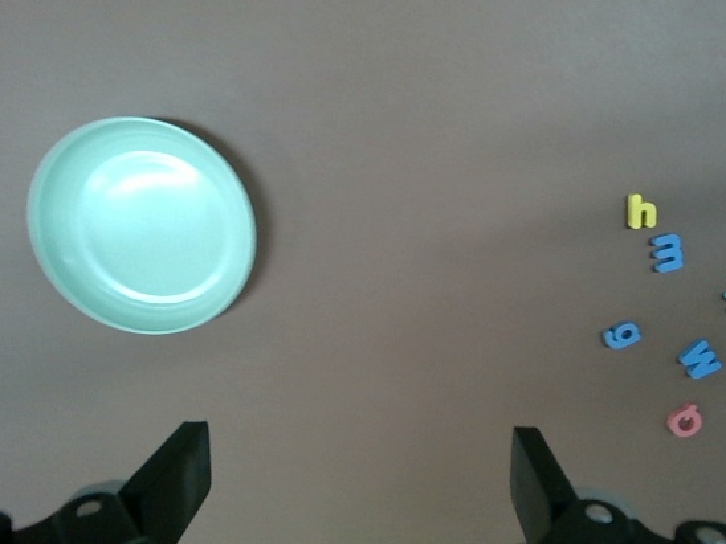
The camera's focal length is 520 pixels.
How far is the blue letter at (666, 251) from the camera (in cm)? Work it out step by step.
Physical size ~ 3.6 cm
Edge pixels: (665, 235), (669, 270)
Apparent size = sqrt((669 - 665)**2 + (270 - 235)**2) = 35 px
Depth = focal length * physical size / apparent size = 520 * 3.6 / 35 = 53.5 cm
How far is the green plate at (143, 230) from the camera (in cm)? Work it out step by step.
Physical size ~ 20.2 cm
Edge pixels: (28, 225), (255, 225)
Apparent size = 255 - 28 = 227 px
Depth = focal length * physical size / apparent size = 520 * 20.2 / 227 = 46.3 cm
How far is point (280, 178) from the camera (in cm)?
47.7
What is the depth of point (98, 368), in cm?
51.8
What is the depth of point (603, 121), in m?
0.473
